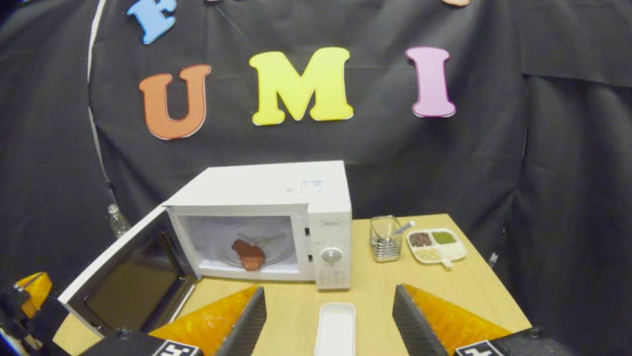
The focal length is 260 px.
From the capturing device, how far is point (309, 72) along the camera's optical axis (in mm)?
840

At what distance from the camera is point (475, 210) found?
3.018 ft

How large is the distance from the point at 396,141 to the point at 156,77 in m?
0.972

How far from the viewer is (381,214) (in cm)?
97.4

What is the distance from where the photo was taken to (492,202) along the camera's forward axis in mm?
898

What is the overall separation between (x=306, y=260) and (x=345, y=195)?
7.71 inches

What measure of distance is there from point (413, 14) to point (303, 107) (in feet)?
1.944

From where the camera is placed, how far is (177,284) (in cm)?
52.0

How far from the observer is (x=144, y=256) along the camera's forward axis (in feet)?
1.393

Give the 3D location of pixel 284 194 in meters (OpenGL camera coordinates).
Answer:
(-0.066, -0.038, -0.538)

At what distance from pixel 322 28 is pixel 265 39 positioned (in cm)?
21.0

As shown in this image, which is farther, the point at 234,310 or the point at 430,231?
the point at 430,231

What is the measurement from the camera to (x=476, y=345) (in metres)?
0.060

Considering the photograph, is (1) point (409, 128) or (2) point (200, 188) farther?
(1) point (409, 128)

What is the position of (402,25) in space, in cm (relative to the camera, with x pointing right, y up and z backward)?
(30.7, 63.7, -73.4)

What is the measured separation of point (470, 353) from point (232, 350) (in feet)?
0.303

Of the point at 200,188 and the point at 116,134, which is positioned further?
the point at 116,134

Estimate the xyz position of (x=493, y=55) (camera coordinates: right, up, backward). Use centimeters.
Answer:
(67.6, 55.5, -69.6)

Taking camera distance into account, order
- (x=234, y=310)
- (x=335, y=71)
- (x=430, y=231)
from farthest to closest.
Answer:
(x=335, y=71) → (x=430, y=231) → (x=234, y=310)

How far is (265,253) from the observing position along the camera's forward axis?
0.641m

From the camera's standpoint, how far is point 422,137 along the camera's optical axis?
86.1 cm

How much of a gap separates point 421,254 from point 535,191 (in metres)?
0.618

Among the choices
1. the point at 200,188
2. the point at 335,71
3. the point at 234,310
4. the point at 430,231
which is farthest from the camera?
the point at 335,71
